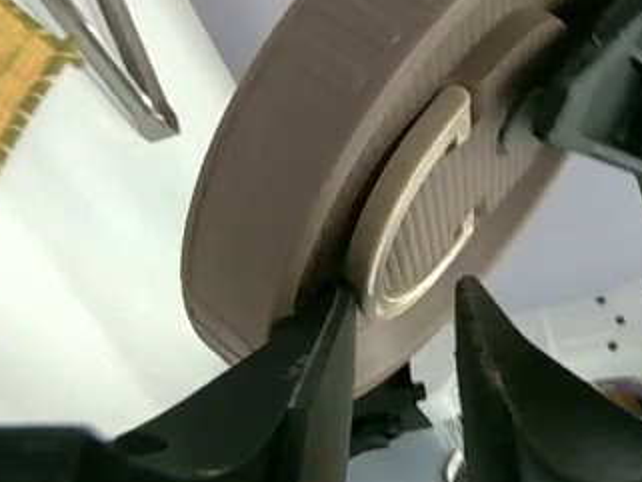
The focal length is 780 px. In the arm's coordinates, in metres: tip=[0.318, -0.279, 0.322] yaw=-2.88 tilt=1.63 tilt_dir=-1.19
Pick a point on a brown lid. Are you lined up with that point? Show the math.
Brown lid: at (297, 213)
Going straight down, the gripper lands at: (387, 297)
Error right in the image ~ -0.037 m
Error up in the image ~ -0.014 m (measured parallel to the ground, though from here the point appears above the landing spot)
Image right, in the arm's axes = (cos(yaw), sin(yaw)) = (cos(-2.88), sin(-2.88)) = (-0.966, -0.259)
Image up, in the arm's axes = (-sin(yaw), cos(yaw)) = (0.259, -0.966)
Move = error right * image right + error up * image up = -0.037 * (-0.966, -0.259) + (-0.014) * (0.259, -0.966) = (0.032, 0.023) m
New position = tip + move = (0.318, -0.279) + (0.032, 0.023) = (0.350, -0.256) m
Length of the move = sqrt(0.032**2 + 0.023**2) = 0.039 m
Lined up (within 0.02 m)? 0.039 >= 0.02, so no
